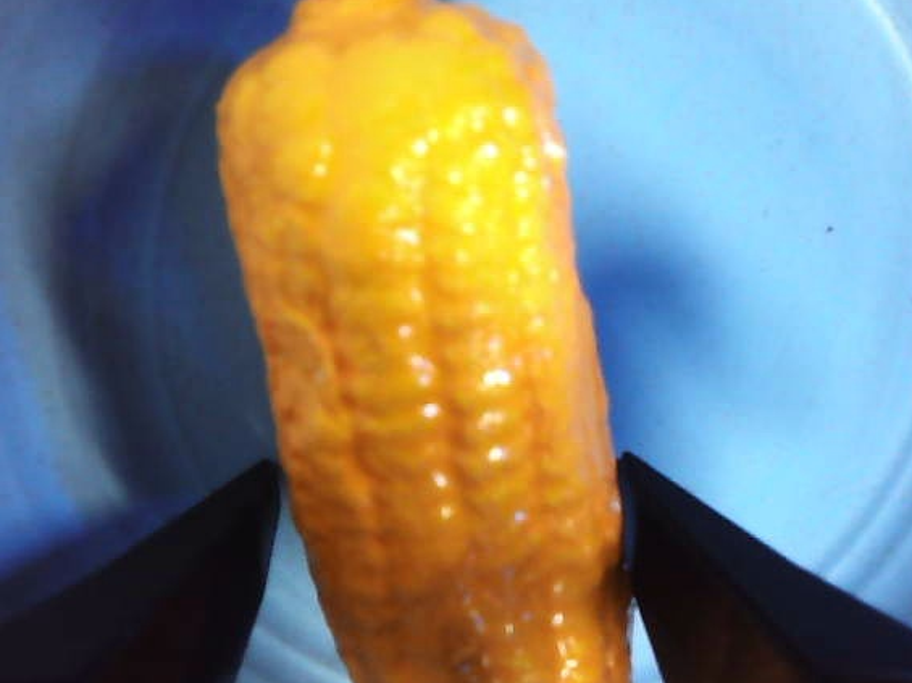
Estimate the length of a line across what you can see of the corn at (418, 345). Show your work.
True size ≈ 4.4 cm
Endpoints: (268, 371), (589, 316)
Size in pixels = √((589 − 268)² + (371 − 316)²) = 326 px
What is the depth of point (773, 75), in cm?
12.9
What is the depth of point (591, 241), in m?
0.127
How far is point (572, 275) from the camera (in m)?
0.098
